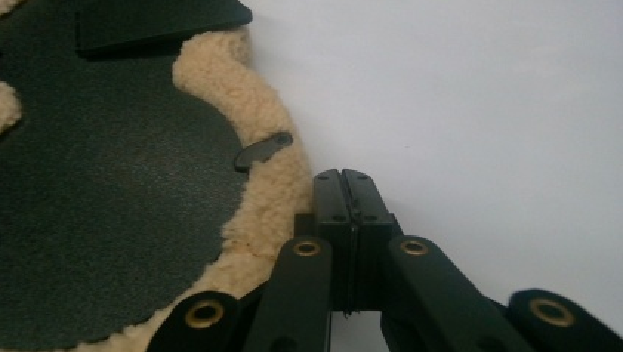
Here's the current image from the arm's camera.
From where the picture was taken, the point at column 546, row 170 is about 14.2 centimetres away.
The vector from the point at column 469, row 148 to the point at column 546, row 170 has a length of 3.4 centimetres.
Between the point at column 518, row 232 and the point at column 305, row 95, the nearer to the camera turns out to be the point at column 518, row 232.
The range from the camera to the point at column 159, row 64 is 13.3 centimetres.
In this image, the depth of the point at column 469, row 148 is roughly 14.6 centimetres.
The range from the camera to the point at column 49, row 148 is 10.3 centimetres.
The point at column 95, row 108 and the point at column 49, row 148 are 2.1 centimetres apart.
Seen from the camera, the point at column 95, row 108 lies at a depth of 11.6 centimetres.
